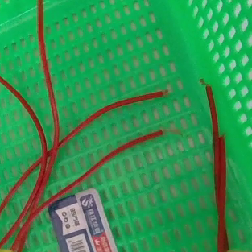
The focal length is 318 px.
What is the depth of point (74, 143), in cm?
20.0
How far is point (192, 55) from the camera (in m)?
0.18
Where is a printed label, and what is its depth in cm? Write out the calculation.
Location: (87, 235)
Endpoints: (59, 248), (109, 231)
Span in pixels = sqrt((109 - 59)^2 + (248 - 231)^2) = 53 px
True span ≈ 3.3 cm
Distance = focal length * true span / span in pixels = 318 * 3.3 / 53 = 19.8 cm
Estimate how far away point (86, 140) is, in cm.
19.8
